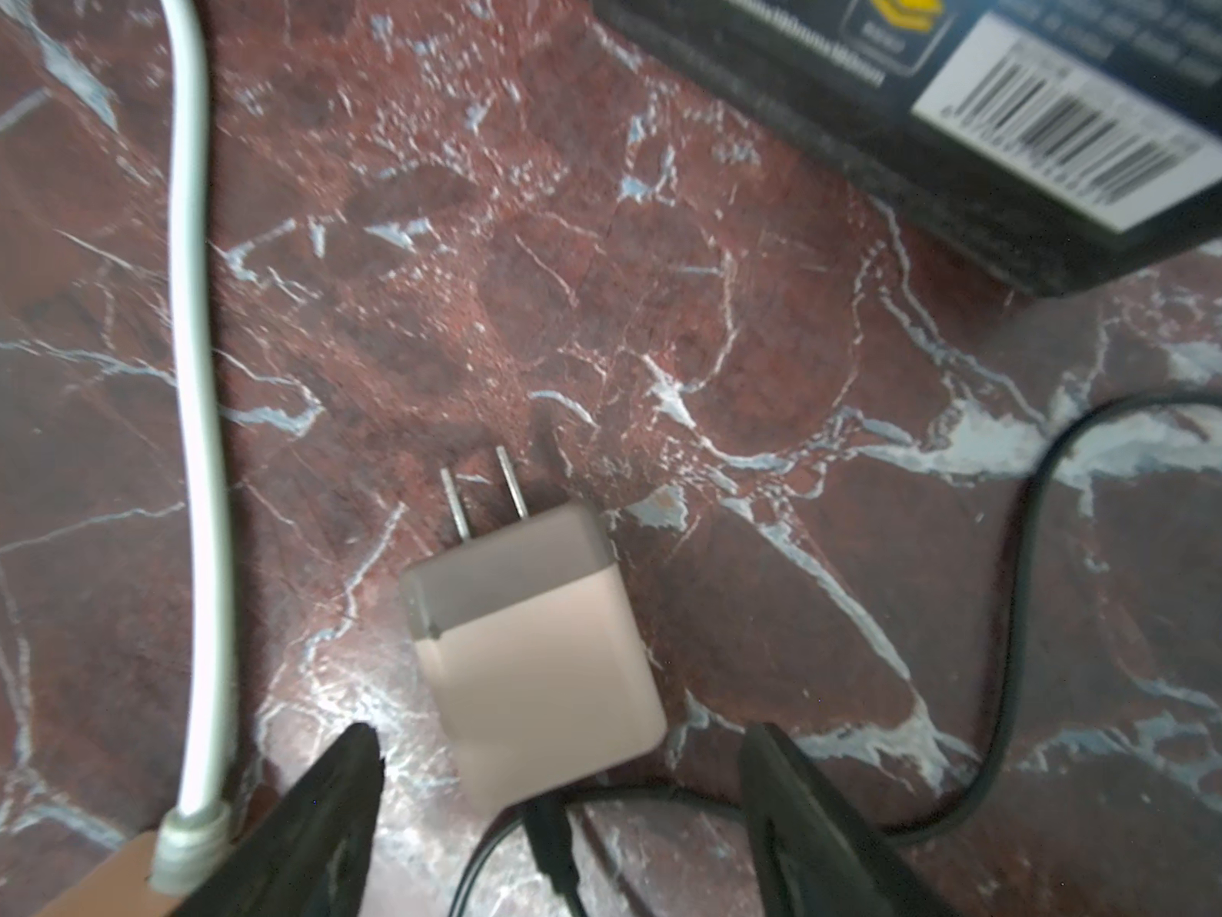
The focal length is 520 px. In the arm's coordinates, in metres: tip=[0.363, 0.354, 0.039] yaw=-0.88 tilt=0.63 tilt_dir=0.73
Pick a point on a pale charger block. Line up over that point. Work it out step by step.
Pale charger block: at (527, 639)
Where the gripper would land: (562, 747)
Error right in the picture ≈ -0.006 m
Error up in the picture ≈ 0.018 m
Picture right, in the arm's axes = (cos(yaw), sin(yaw)) = (cos(-0.88), sin(-0.88)) = (0.637, -0.771)
Picture up, in the arm's axes = (-sin(yaw), cos(yaw)) = (0.771, 0.637)
Move = error right × picture right + error up × picture up = -0.006 × (0.637, -0.771) + 0.018 × (0.771, 0.637) = (0.010, 0.016) m
Target = tip + move = (0.363, 0.354) + (0.010, 0.016) = (0.373, 0.370) m
Distance to move = √(0.010² + 0.016²) = 0.019 m
Lined up before moving (within 0.02 m)? 0.019 < 0.02, so yes
